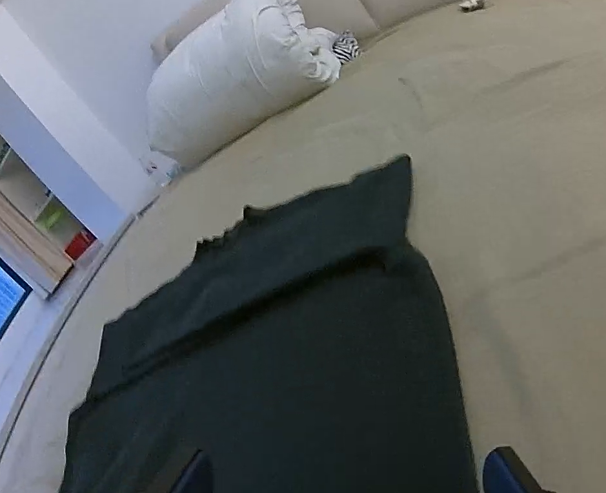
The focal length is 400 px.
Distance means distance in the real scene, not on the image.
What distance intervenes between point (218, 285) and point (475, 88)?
0.39 metres

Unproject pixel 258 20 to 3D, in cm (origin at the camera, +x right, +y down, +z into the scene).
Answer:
(-14.7, -68.5, 105.3)

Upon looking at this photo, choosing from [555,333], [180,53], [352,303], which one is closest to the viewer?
[555,333]

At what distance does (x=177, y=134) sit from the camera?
1.22m

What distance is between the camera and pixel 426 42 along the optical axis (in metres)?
0.90

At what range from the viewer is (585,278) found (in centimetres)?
16.2

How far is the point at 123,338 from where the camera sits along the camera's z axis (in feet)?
1.46

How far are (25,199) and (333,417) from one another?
2.77 metres

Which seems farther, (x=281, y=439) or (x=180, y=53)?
(x=180, y=53)

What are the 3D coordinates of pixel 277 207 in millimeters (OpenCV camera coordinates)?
(-29, -45, 461)

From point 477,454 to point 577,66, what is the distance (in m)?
0.46

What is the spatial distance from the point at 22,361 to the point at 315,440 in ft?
7.81

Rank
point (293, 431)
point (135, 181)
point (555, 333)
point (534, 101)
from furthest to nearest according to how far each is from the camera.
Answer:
point (135, 181) → point (534, 101) → point (293, 431) → point (555, 333)

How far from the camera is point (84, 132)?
1.98 meters

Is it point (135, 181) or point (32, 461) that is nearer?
point (32, 461)

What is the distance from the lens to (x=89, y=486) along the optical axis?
275 mm

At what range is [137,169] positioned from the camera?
2174 mm

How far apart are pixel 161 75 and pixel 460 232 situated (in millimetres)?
1246

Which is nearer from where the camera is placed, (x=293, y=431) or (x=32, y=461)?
(x=293, y=431)

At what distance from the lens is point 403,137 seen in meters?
0.43

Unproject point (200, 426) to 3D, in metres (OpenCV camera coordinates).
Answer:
(-0.073, 0.118, 0.244)

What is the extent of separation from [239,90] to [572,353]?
1158 millimetres

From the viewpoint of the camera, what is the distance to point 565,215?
0.20 meters
